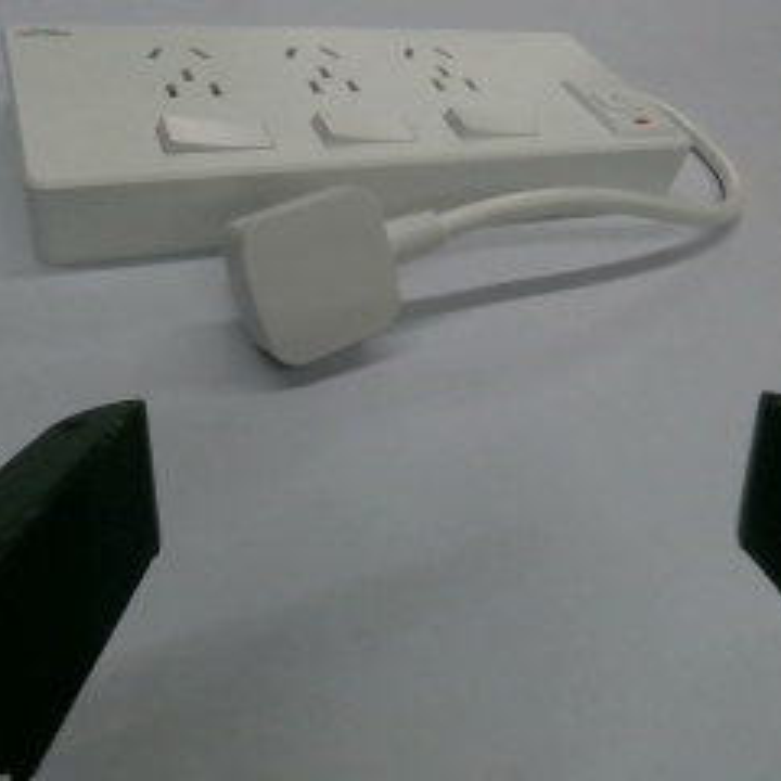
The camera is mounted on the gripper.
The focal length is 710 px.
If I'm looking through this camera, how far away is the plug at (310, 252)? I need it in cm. It's roughly 16.1 centimeters from the lens.
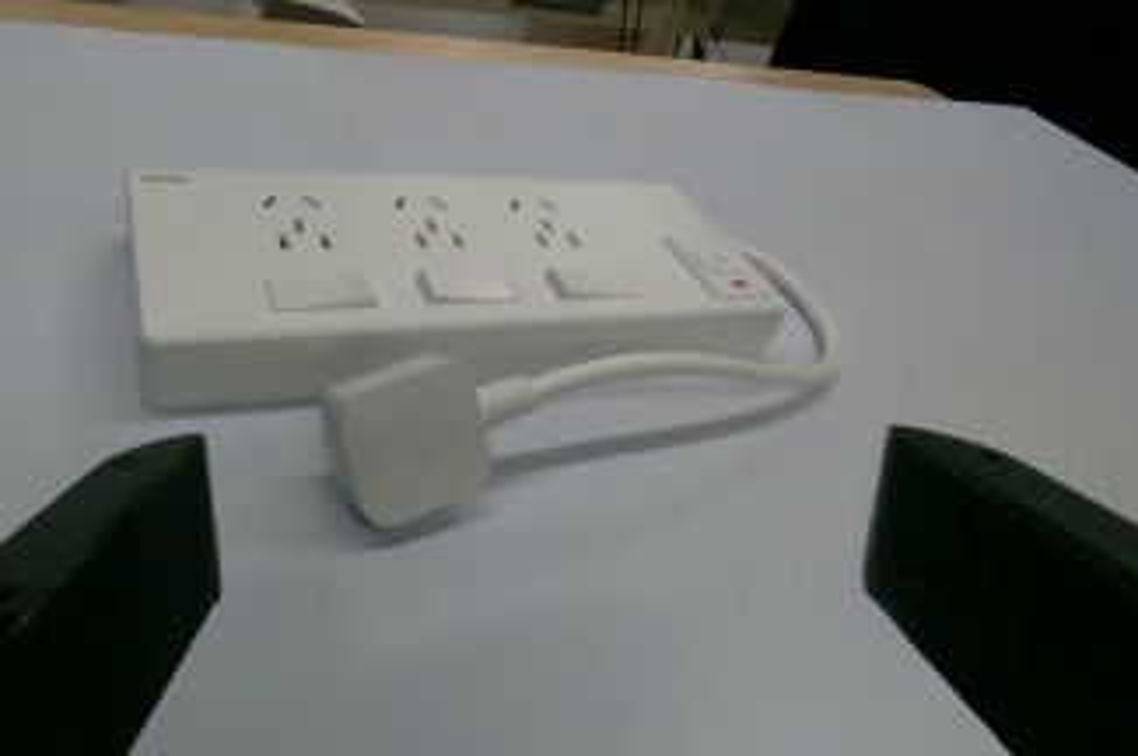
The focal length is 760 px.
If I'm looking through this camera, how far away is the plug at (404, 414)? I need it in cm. It's roughly 18.0 centimeters from the lens.
